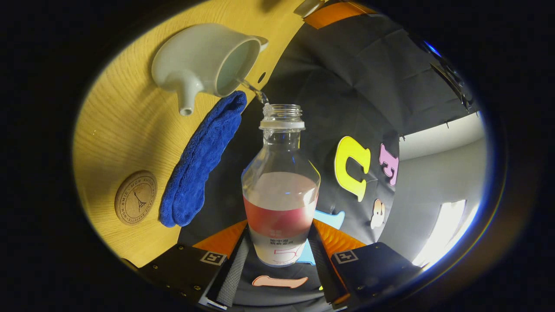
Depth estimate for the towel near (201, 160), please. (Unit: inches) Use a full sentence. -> Along the camera's viewing axis, the towel near (201, 160) is 8.6 in out.
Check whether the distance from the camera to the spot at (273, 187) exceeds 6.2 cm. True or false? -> true
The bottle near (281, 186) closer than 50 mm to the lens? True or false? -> false
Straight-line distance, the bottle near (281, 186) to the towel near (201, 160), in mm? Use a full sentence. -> The distance separating the bottle near (281, 186) and the towel near (201, 160) is roughly 198 mm.
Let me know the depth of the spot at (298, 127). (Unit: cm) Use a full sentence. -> The distance between the lens and the spot at (298, 127) is 8.4 cm.
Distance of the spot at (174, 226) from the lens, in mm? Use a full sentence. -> The spot at (174, 226) appears at a camera distance of 262 mm.
